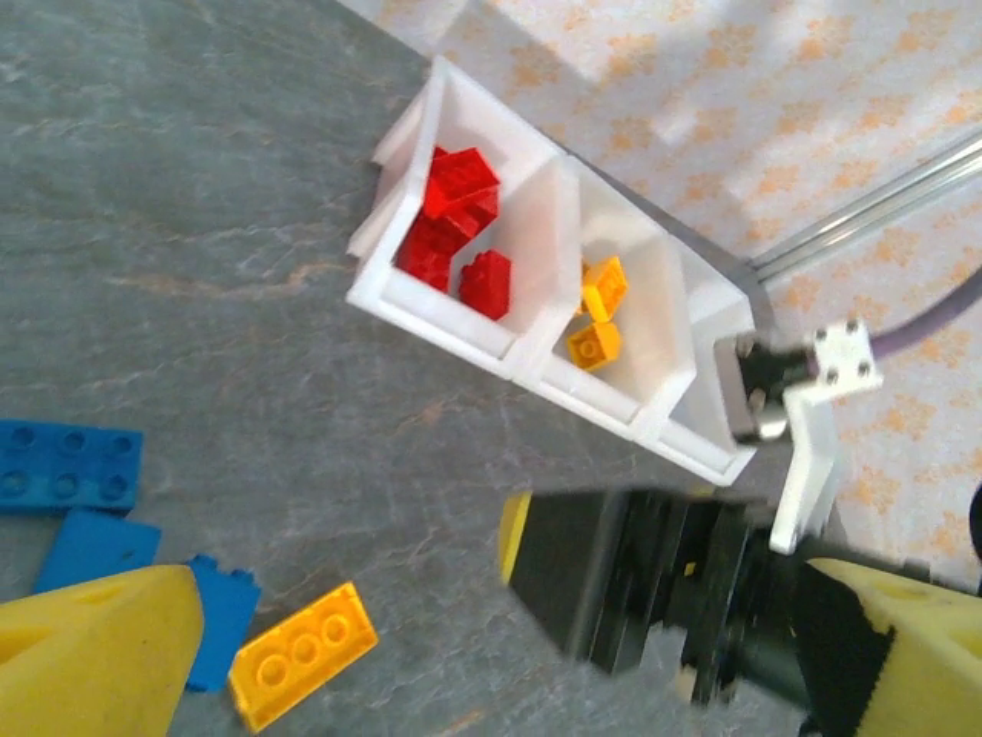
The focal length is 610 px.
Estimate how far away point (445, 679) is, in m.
0.31
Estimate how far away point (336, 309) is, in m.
0.36
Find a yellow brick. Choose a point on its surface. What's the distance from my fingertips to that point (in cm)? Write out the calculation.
Where the fingertips would meet: at (491, 593), depth ≈ 9.4 cm
Yellow brick: at (605, 283), depth ≈ 47.5 cm
Ahead = object depth - fingertip depth = 47.5 - 9.4 = 38.1 cm
Right of the fingertips ≈ 9.5 cm
Down from the fingertips ≈ -10.3 cm
Total distance = √(ahead² + right² + down²) = √(38.1² + 9.5² + (-10.3)²) = 40.6 cm
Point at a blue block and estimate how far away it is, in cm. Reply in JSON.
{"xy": [59, 469], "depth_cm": 22.4}
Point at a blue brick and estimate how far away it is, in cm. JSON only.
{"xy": [97, 545], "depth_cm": 21.3}
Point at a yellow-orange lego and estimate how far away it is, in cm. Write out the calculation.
Pixel: (318, 641)
Opposite edges: (235, 700), (363, 611)
Size in pixels = √((363 - 235)² + (700 - 611)²) = 156 px
Physical size ≈ 6.5 cm
Depth = focal length · physical size / size in pixels = 610 · 6.5 / 156 = 25.4 cm
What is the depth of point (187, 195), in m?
0.33
